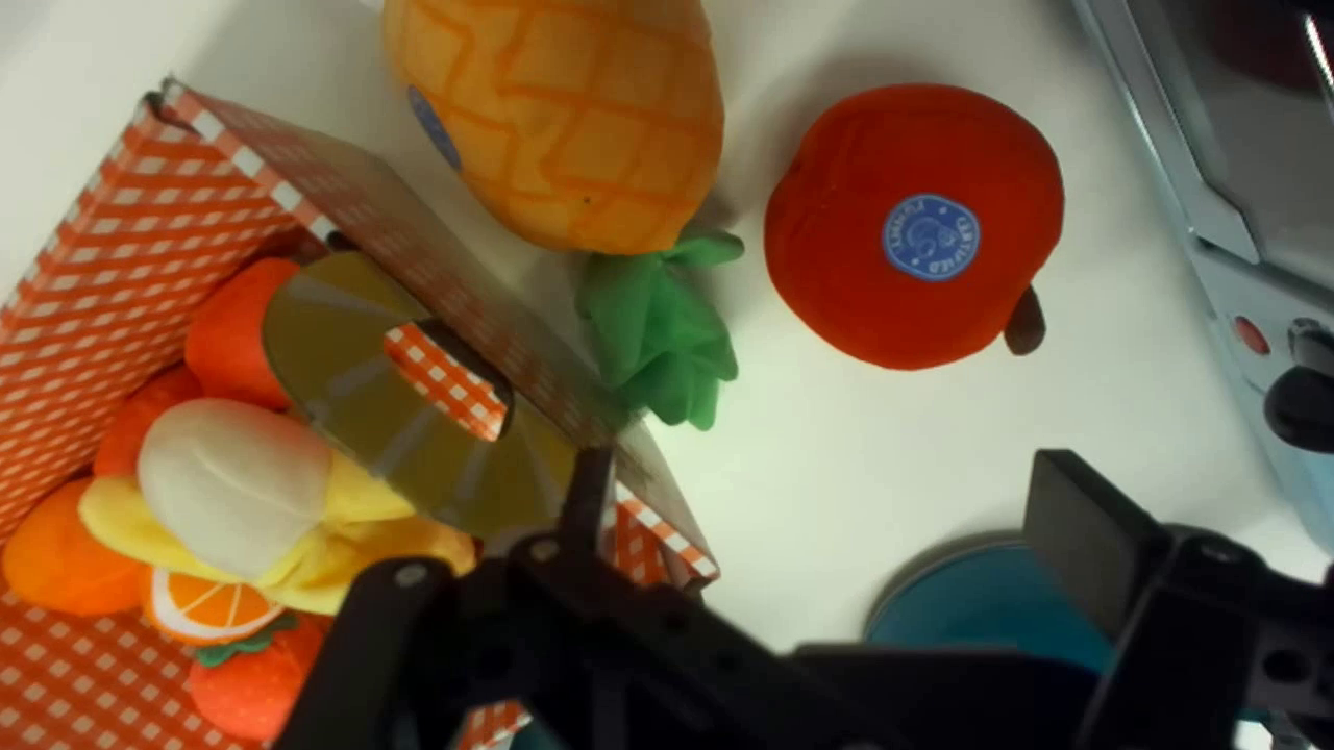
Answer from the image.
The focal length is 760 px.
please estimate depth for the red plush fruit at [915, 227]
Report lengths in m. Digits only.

0.192

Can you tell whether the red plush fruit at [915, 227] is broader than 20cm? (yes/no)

no

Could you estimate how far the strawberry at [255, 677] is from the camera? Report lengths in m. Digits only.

0.305

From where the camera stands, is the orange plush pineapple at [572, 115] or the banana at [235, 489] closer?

orange plush pineapple

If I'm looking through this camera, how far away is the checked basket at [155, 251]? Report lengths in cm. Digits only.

21.0

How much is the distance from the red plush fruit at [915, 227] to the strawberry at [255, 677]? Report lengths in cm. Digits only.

29.9

